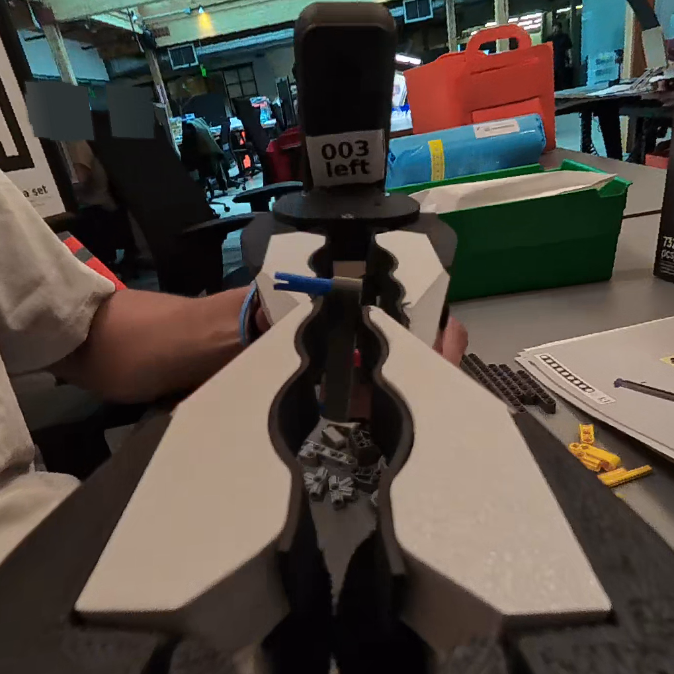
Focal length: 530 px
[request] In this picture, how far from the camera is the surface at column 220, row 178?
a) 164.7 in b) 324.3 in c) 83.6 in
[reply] a) 164.7 in
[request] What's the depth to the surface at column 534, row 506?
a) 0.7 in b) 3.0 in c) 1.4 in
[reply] b) 3.0 in
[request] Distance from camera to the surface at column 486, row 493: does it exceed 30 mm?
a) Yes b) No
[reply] a) Yes
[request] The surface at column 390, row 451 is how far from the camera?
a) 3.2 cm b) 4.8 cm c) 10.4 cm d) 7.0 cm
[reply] c) 10.4 cm
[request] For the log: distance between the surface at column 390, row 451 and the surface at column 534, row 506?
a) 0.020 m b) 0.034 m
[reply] b) 0.034 m
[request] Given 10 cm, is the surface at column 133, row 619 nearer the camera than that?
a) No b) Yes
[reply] b) Yes
